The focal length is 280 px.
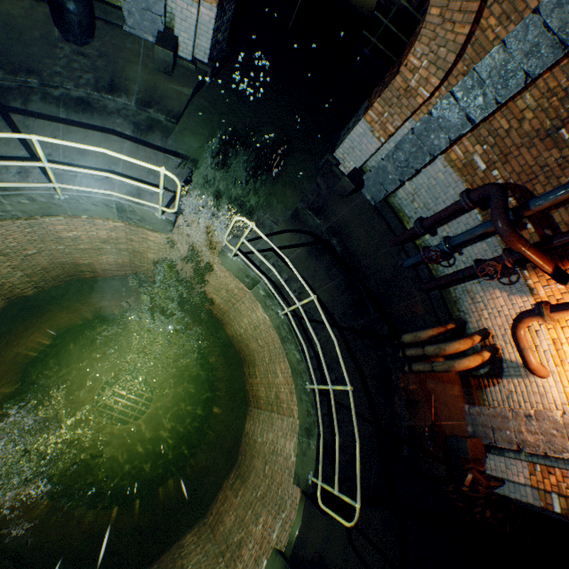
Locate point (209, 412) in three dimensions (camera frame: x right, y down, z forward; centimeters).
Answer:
(-365, 619, 1380)

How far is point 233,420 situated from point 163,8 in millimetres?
11289

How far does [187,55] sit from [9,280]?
257 inches

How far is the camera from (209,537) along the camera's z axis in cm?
712

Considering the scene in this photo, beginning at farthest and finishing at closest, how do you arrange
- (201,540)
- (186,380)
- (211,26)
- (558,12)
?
(186,380) → (201,540) → (211,26) → (558,12)

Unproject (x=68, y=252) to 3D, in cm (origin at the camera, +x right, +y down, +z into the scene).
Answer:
(-523, -76, 687)

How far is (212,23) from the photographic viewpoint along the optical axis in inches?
207

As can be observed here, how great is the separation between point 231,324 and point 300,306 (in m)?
4.80

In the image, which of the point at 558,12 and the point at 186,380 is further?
the point at 186,380

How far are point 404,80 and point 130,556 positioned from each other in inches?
518

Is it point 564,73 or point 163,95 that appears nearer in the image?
point 564,73

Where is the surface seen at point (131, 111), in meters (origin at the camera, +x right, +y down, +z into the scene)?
(-2.87, -3.23, 5.32)

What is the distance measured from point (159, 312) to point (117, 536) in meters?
7.96

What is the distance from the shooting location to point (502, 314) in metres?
5.38

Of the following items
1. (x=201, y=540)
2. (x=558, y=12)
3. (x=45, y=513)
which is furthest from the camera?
(x=45, y=513)

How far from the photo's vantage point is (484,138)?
4.70 m

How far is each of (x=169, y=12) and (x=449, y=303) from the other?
788 centimetres

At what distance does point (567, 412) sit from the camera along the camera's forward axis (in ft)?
14.6

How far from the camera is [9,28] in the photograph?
15.1 ft

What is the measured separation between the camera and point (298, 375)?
5562 mm

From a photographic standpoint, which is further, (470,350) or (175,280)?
(175,280)

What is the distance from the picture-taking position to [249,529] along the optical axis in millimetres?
6113

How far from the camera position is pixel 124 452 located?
497 inches
